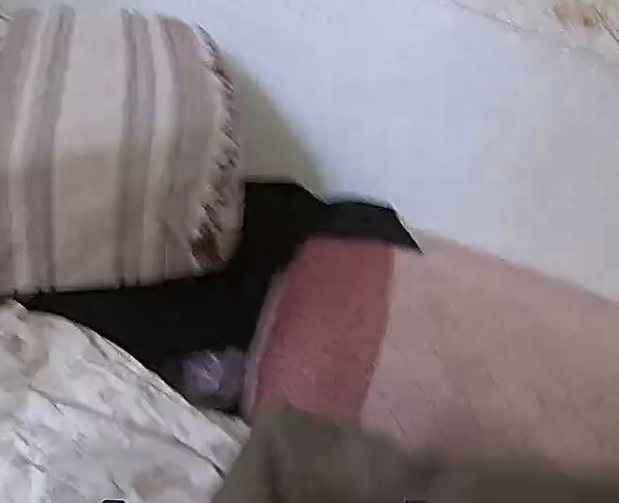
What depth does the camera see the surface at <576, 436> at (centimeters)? 52
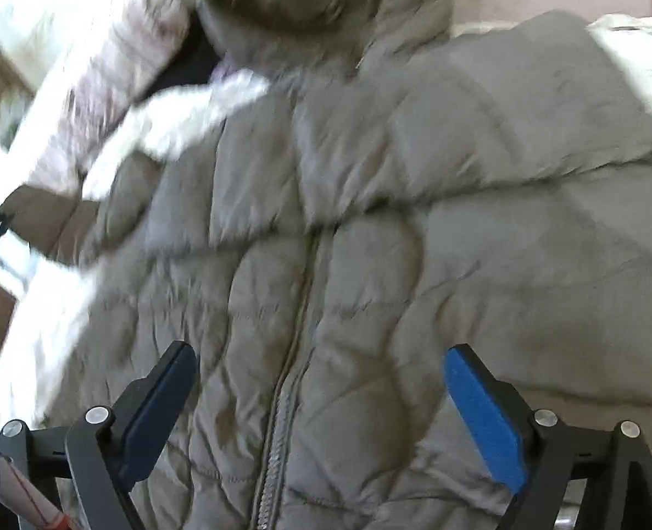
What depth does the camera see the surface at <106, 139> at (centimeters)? 58
